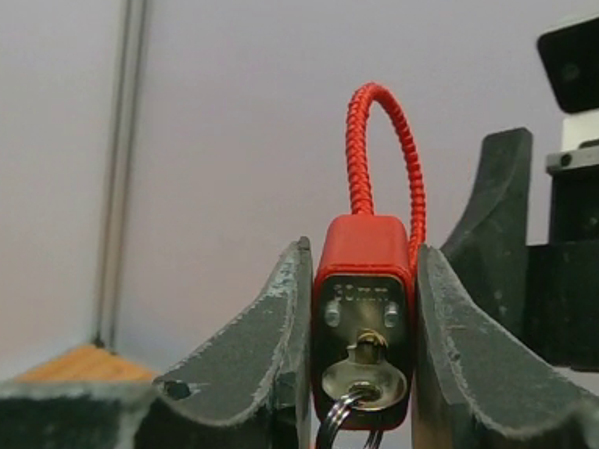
> What's the distance from my viewpoint to pixel (327,119)? A rough figure will do.
The depth is 0.88m.
> Any idea how far pixel (72,116) is from pixel (8,258)? A rough figure will do.
Approximately 0.20m.
> Please report the distance between the lens and pixel (80,49). A rough figure will do.
About 0.93m from the camera.
